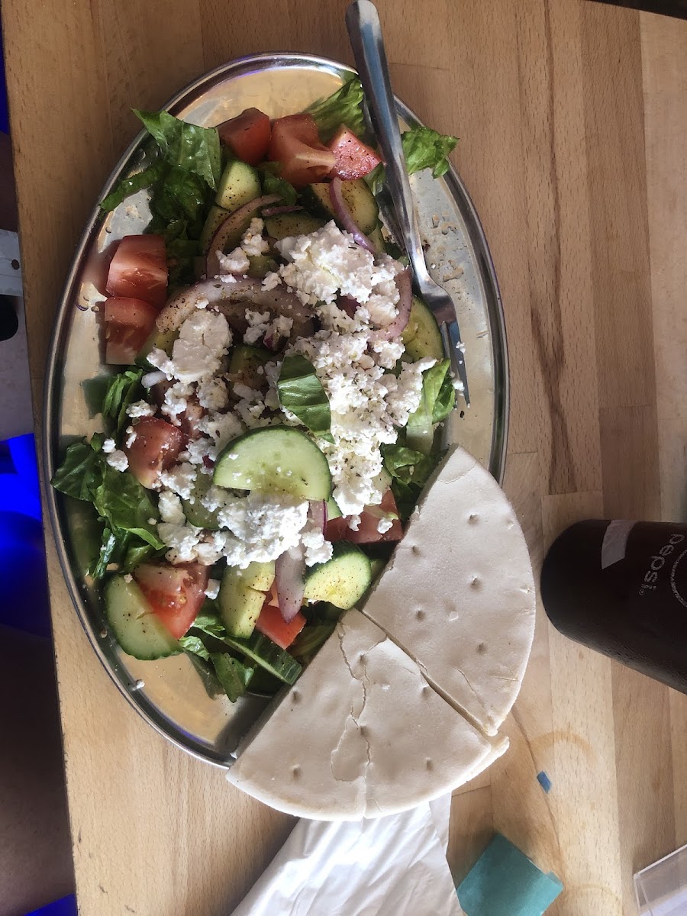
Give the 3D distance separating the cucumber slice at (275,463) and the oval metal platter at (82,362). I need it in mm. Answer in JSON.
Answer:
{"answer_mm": 91}
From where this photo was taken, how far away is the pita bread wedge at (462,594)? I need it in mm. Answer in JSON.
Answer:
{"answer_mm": 396}
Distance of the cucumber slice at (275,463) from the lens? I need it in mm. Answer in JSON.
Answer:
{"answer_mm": 347}
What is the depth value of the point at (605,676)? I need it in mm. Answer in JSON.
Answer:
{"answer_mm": 469}
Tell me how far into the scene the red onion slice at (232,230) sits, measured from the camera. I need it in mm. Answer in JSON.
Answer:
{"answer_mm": 371}
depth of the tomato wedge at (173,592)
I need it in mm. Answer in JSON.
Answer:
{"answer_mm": 363}
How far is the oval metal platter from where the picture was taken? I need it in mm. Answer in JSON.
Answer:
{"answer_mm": 361}
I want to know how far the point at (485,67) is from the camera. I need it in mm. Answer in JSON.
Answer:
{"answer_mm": 433}
